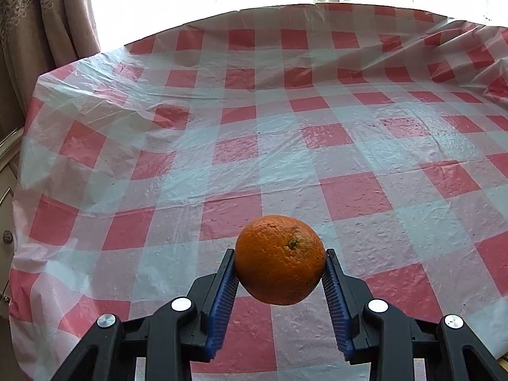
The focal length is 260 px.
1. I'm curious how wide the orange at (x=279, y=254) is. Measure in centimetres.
3.8 cm
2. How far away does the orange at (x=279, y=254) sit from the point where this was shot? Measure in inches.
3.9 in
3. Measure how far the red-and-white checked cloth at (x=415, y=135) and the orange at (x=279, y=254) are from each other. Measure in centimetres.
28.1 cm
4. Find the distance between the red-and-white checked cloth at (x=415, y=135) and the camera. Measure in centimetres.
29.6 cm
